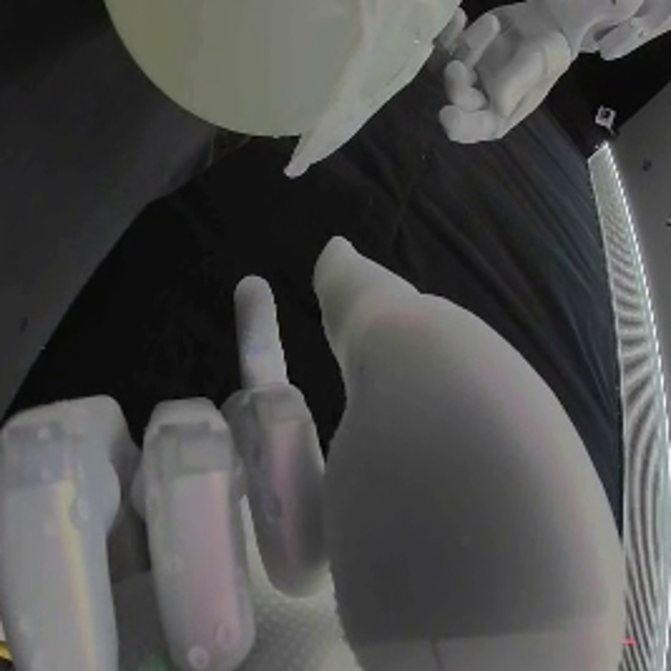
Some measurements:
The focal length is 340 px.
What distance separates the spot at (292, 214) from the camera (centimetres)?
Roughly 70.1 cm.
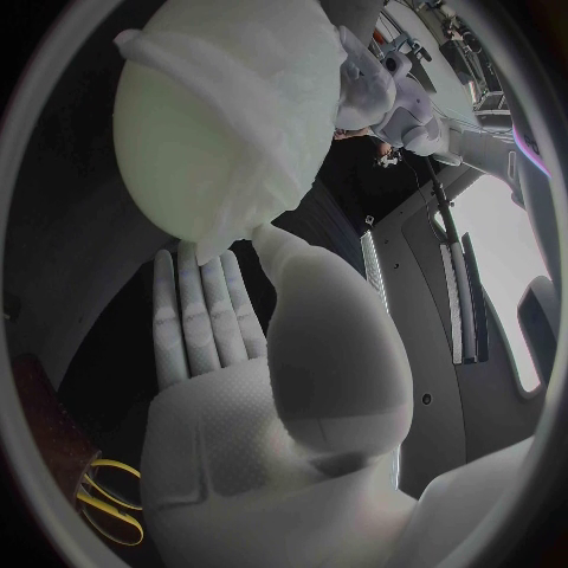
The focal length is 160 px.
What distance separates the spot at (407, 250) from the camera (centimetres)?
Roughly 162.0 cm.
